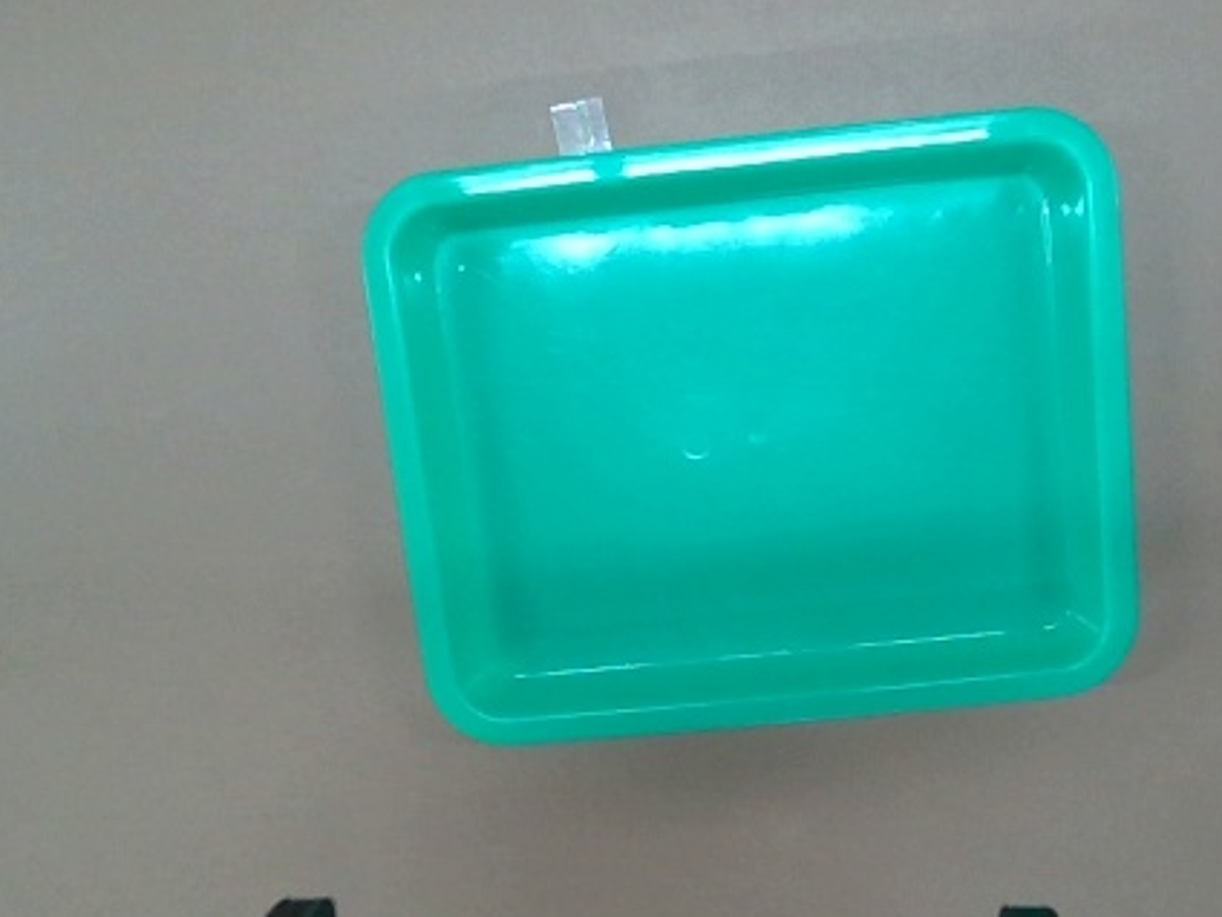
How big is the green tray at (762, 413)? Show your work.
Real size ~ 32.8 cm
Opposite edges: (395, 470), (1126, 393)
Size in pixels = sqrt((1126 - 395)**2 + (470 - 393)**2) = 735 px
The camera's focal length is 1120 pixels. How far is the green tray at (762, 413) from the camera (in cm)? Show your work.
Depth = focal length * real size / size in pixels = 1120 * 32.8 / 735 = 50.0 cm
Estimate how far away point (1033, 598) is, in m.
0.541
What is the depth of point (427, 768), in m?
0.565
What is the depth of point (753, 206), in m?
0.509
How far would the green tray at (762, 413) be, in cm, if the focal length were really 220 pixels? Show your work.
Depth = focal length * real size / size in pixels = 220 * 32.8 / 735 = 9.8 cm
